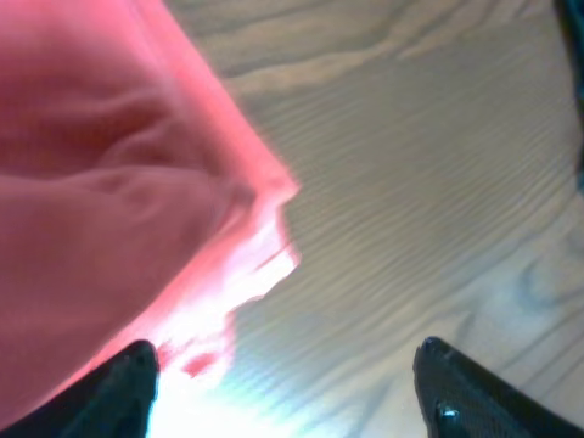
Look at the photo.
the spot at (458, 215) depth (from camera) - 27.9 cm
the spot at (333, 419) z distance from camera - 22.0 cm
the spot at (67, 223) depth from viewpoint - 12.0 cm
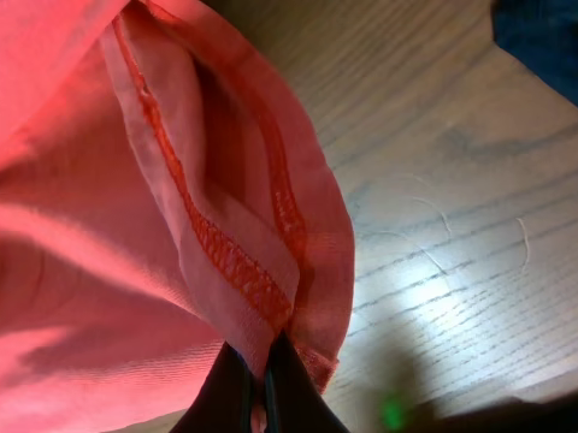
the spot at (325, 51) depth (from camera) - 21.1 cm
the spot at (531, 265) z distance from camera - 24.4 cm
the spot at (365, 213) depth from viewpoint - 24.2 cm
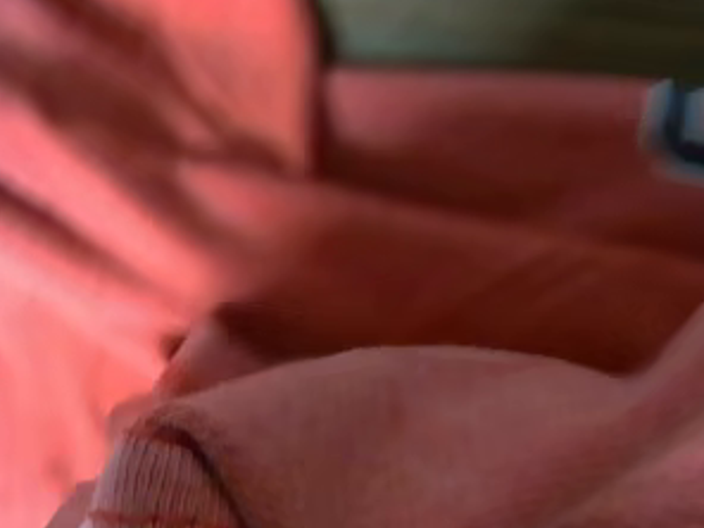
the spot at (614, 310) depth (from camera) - 17.3 cm
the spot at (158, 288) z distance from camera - 18.9 cm
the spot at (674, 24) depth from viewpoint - 17.3 cm
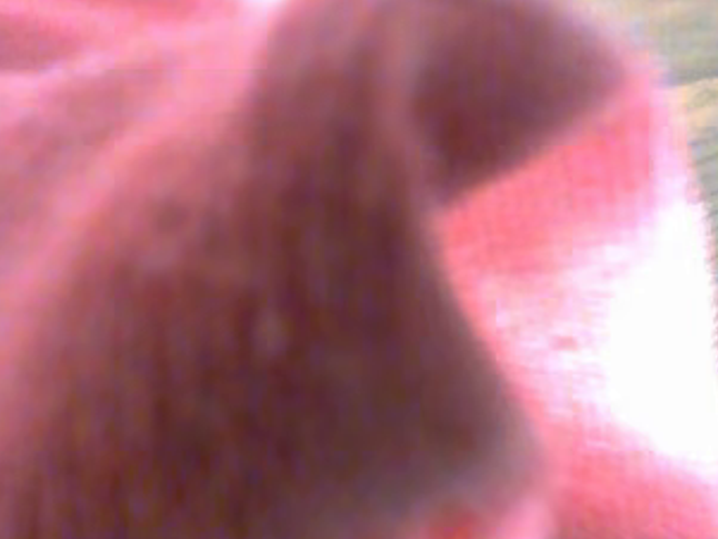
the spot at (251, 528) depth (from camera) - 7.8 cm
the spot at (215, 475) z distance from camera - 7.9 cm
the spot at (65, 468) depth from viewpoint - 8.1 cm
